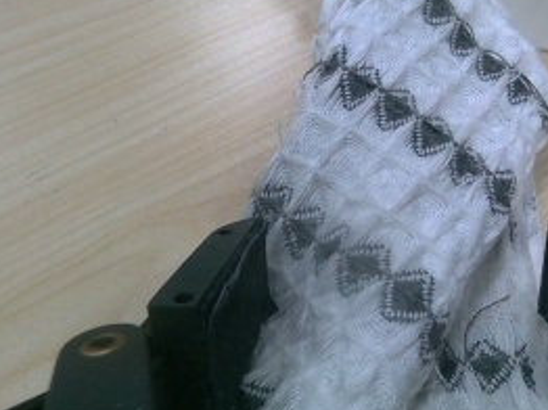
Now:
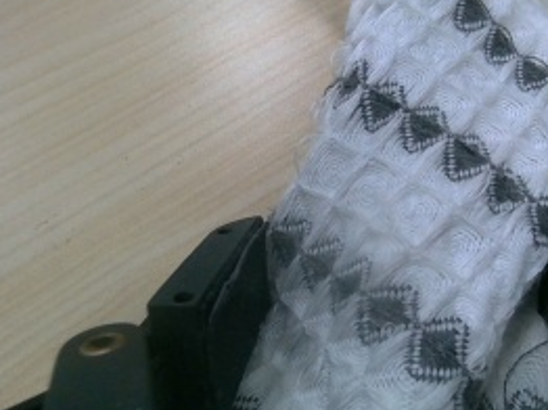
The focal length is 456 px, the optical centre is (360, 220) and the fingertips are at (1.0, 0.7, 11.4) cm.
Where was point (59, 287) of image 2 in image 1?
[46, 230]
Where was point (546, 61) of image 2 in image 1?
[503, 55]
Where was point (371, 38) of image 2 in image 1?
[349, 27]
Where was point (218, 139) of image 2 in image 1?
[204, 108]
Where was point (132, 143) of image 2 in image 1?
[124, 106]
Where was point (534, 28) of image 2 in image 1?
[492, 26]
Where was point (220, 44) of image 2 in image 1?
[212, 24]
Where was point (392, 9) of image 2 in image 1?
[368, 2]
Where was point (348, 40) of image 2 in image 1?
[325, 30]
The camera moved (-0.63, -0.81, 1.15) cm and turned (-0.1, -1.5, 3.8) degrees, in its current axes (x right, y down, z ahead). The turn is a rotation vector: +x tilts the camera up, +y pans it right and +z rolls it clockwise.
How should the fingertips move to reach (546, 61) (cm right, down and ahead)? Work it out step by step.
In image 1: (503, 55)
Lens distortion: small
Corrected for the turn = (503, 55) rotated by (0.1, 1.5, -3.8) degrees = (505, 43)
Shift in x = 505 - 546 = -41 px
Pixels from centre = 505 - 360 = 145 px
Depth = (focal length * move right - pixels from centre * move ahead) / shift = (456 * (-0.63) - 145 * 1.15) / (-41) = (-287.28 - 166.75) / (-41) = -454.03 / (-41) = 11.1 cm
Right of the camera = (x - centre x) * depth / focal length = (546 - 360) * 11.1 / 456 = 4.5 cm
Down from the camera = (y - centre y) * depth / focal length = (61 - 220) * 11.1 / 456 = -3.9 cm
Offset = (right, down, depth) - fingertips = (4.5, -3.9, 11.1) - (1.0, 0.7, 11.4) = (3.5, -4.6, -0.3) cm
Between the fingers? no
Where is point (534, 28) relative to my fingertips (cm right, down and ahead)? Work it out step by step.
In image 1: (492, 26)
Lens distortion: small
Corrected for the turn = (492, 26) rotated by (0.1, 1.5, -3.8) degrees = (492, 15)
Shift in x = 492 - 534 = -42 px
Pixels from centre = 492 - 360 = 132 px
Depth = (focal length * move right - pixels from centre * move ahead) / shift = (456 * (-0.63) - 132 * 1.15) / (-42) = (-287.28 - 151.8) / (-42) = -439.08 / (-42) = 10.5 cm
Right of the camera = (x - centre x) * depth / focal length = (534 - 360) * 10.5 / 456 = 4.0 cm
Down from the camera = (y - centre y) * depth / focal length = (28 - 220) * 10.5 / 456 = -4.4 cm
Offset = (right, down, depth) - fingertips = (4.0, -4.4, 10.5) - (1.0, 0.7, 11.4) = (3.0, -5.1, -0.9) cm
Between the fingers? no
